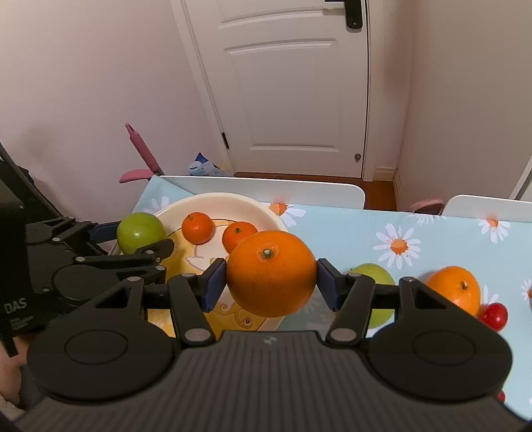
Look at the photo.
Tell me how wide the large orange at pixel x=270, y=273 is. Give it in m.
0.048
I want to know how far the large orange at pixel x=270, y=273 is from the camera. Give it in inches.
4.7
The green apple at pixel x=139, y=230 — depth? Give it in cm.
20.6
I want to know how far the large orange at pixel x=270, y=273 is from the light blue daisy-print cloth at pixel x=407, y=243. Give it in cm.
18.8
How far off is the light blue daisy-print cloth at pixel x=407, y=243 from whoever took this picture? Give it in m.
0.235
